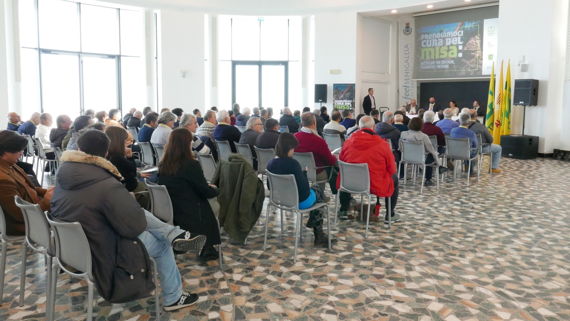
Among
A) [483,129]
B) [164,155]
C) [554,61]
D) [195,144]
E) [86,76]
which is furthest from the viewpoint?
[86,76]

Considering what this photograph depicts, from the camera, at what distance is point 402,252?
4.22 meters

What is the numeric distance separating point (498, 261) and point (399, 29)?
14.3 m

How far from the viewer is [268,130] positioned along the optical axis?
6.26 meters

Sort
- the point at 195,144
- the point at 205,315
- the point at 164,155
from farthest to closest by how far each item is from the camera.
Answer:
the point at 195,144 > the point at 164,155 > the point at 205,315

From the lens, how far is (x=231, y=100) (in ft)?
54.0

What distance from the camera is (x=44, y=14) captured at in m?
12.9

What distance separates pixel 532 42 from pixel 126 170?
438 inches

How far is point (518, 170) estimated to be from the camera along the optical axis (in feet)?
30.1

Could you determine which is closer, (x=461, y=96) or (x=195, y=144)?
(x=195, y=144)

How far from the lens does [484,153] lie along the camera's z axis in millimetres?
8406

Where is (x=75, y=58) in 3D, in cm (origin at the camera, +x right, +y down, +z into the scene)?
(-675, -328, 1370)

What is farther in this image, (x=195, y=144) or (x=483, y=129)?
(x=483, y=129)

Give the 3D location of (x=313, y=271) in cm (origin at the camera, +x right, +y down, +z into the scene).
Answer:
(25, 98, 375)

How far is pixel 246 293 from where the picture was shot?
10.9 ft

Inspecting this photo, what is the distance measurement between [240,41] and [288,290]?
14154 mm

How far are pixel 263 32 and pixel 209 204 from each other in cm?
1381

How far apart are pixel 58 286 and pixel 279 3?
13.9 meters

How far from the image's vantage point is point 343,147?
17.1ft

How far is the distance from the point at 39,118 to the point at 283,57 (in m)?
9.86

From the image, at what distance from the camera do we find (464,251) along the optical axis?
4.25m

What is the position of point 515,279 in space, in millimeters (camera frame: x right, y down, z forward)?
(1940, 1001, 3582)

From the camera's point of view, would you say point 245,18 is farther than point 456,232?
Yes
